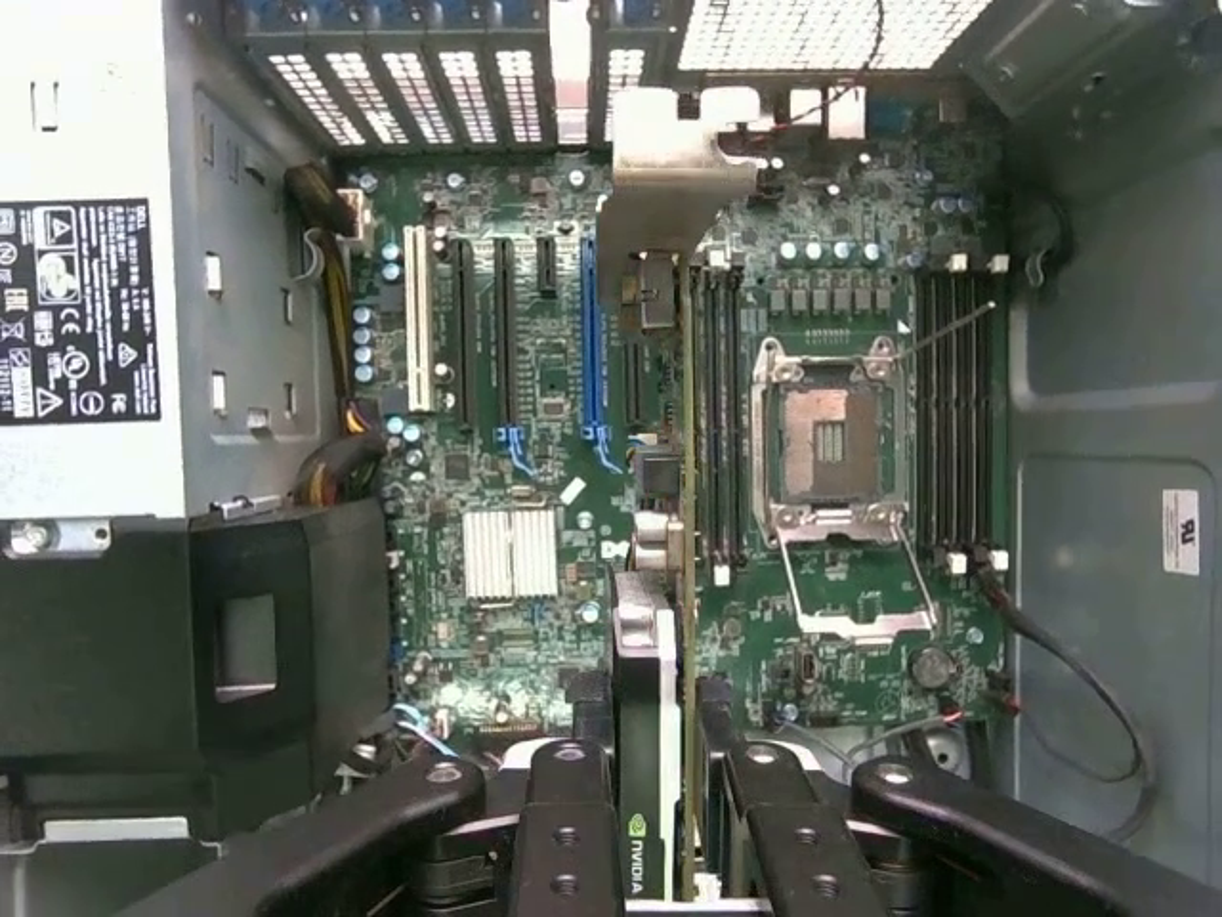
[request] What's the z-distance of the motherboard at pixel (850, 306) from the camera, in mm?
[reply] 368mm
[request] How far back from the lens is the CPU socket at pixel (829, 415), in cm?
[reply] 36.9cm
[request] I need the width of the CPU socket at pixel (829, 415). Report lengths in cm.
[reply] 7.7cm
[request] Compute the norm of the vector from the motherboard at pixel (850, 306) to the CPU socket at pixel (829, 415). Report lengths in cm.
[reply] 5.4cm
